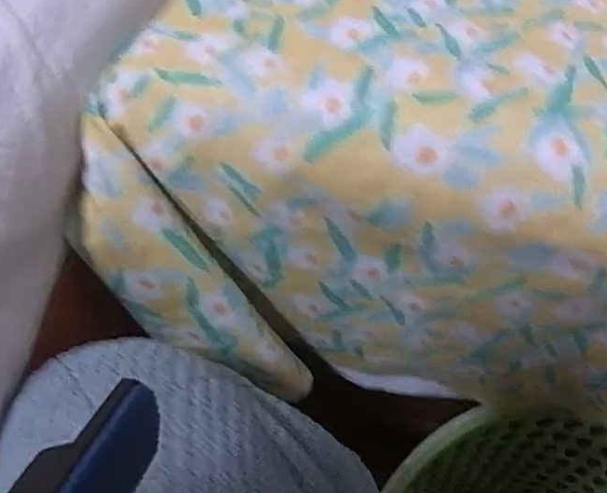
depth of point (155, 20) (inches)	10
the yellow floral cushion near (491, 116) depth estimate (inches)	8
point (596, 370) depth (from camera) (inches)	11
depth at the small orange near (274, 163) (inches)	not in this picture
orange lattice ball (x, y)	not in this picture
